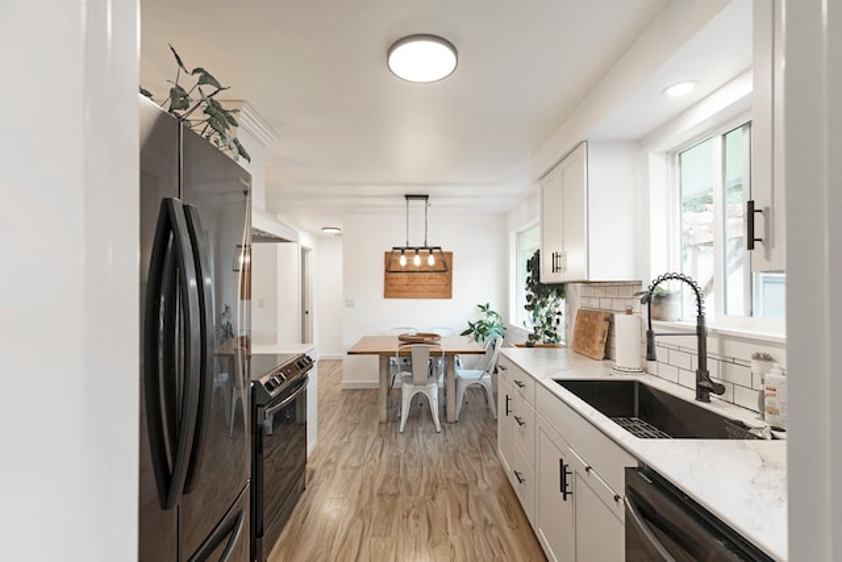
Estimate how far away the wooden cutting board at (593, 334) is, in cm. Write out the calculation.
Edges: (595, 308), (588, 357)
True span ~ 34.1 cm
Apparent span = sqrt((595 - 588)**2 + (357 - 308)**2) = 49 px
Focal length ~ 390 px
Depth = focal length * true span / apparent span = 390 * 34.1 / 49 = 271.4 cm
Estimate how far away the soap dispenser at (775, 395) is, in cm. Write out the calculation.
Edges: (775, 367), (775, 427)
True span ~ 20.1 cm
Apparent span = 427 - 367 = 60 px
Depth = focal length * true span / apparent span = 390 * 20.1 / 60 = 130.7 cm
